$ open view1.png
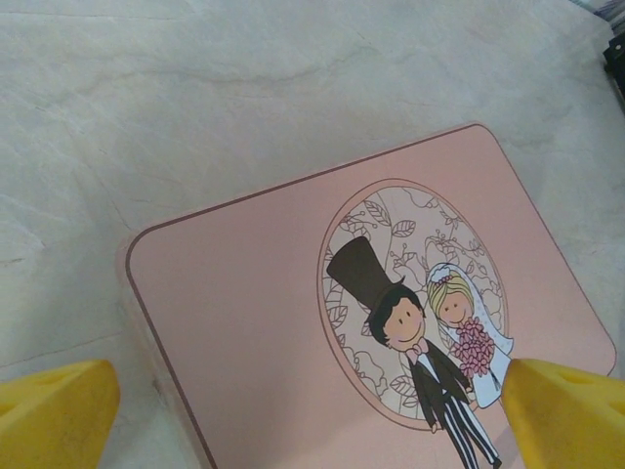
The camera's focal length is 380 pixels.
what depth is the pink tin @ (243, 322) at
141 mm
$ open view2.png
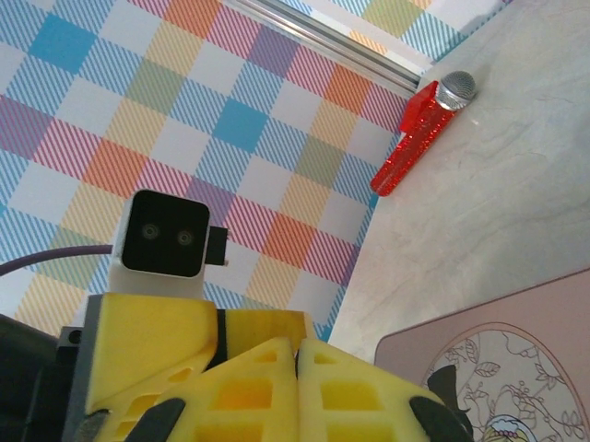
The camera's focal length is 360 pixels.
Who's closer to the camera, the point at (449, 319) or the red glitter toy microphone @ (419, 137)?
the point at (449, 319)
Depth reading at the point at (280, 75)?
743 mm
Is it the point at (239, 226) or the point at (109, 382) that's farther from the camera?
the point at (239, 226)
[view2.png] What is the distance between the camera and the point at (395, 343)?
297 mm
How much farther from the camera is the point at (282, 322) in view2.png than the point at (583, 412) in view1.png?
57 mm
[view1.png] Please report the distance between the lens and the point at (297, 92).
305 mm
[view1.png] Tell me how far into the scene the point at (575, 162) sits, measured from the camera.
474 mm
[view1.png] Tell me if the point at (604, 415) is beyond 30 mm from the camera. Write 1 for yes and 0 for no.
1
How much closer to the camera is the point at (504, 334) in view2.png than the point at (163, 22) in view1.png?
67 mm
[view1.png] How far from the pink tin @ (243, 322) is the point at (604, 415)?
106 mm
